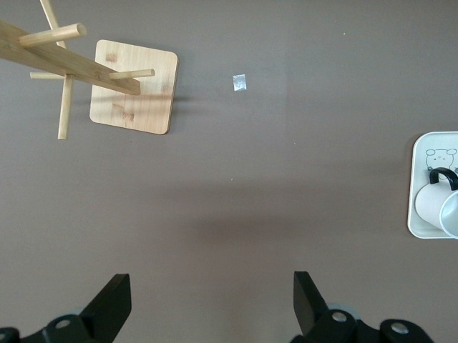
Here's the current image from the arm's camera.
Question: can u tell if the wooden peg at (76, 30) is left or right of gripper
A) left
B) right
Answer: A)

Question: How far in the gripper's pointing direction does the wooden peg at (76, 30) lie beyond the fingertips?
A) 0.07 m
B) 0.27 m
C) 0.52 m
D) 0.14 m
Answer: A)

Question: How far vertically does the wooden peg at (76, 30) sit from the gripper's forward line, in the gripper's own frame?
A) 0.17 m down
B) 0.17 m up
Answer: B)

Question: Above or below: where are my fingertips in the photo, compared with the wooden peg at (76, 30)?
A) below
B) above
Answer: A)

